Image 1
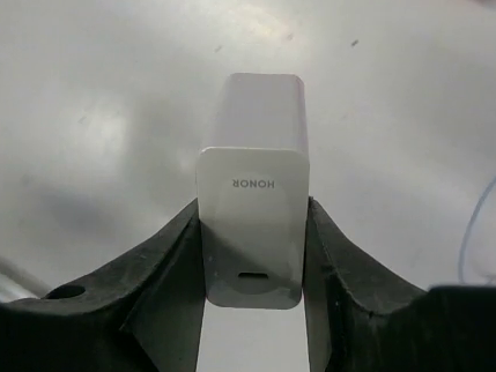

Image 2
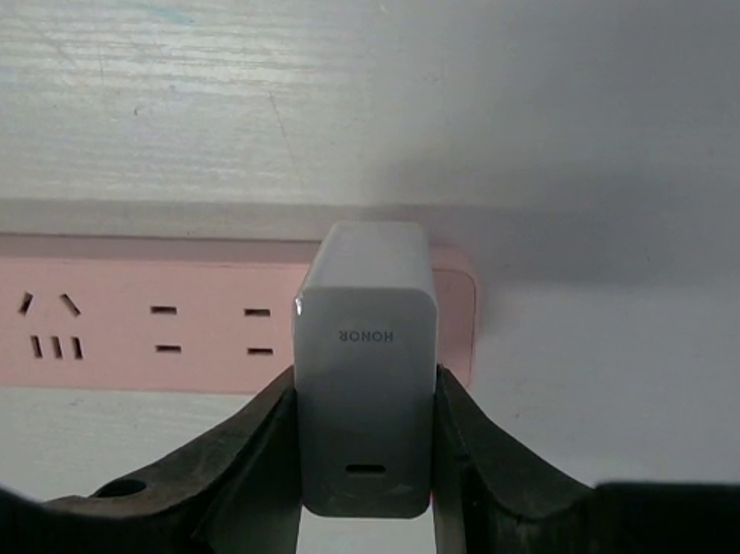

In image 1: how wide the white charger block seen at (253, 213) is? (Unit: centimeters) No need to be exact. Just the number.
3
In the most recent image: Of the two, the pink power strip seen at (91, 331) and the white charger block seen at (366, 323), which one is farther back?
pink power strip
